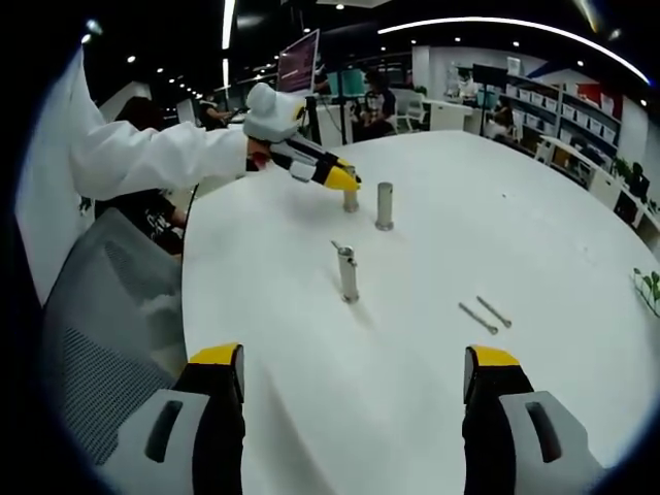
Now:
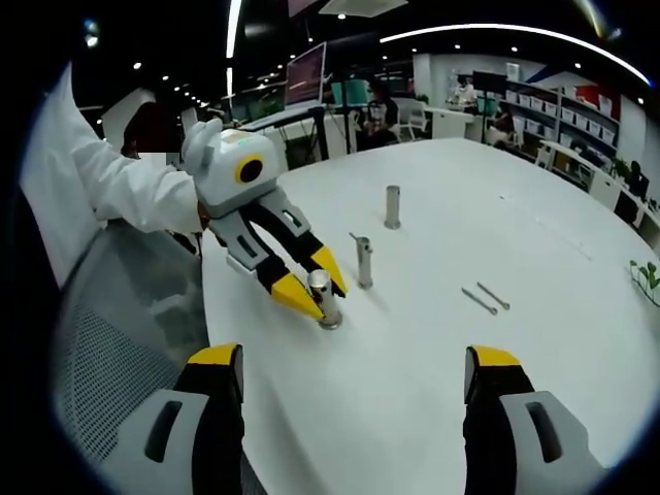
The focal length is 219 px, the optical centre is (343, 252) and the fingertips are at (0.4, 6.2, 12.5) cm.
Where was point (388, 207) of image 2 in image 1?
[379, 207]
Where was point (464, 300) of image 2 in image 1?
[462, 317]
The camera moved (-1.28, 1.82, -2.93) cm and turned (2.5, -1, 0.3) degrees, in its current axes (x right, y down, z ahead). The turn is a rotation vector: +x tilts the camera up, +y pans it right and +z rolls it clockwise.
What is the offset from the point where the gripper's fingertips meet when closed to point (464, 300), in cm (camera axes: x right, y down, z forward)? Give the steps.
Match in image 1: (462, 317)
Lens distortion: significant, but it mostly cancels in the depth
Without the rotation = (462, 317) rotated by (-2.5, 1, -0.3) degrees = (469, 328)
Disparity in y = 328 - 300 = 28 px
Pixels from centre = 328 - 252 = 76 px
Depth = (focal length * move down - pixels from centre * move ahead) / disparity = (219 * 1.82 - 76 * (-2.93)) / 28 = (398.58 - (-222.68)) / 28 = 621.26 / 28 = 22.2 cm
Right of the camera ≈ 14.0 cm
Down from the camera ≈ 5.6 cm
Offset = (right, down, depth) - fingertips = (14.0, 5.6, 22.2) - (0.4, 6.2, 12.5) = (13.6, -0.6, 9.7) cm
Would the fingertips close on that exact spot? no
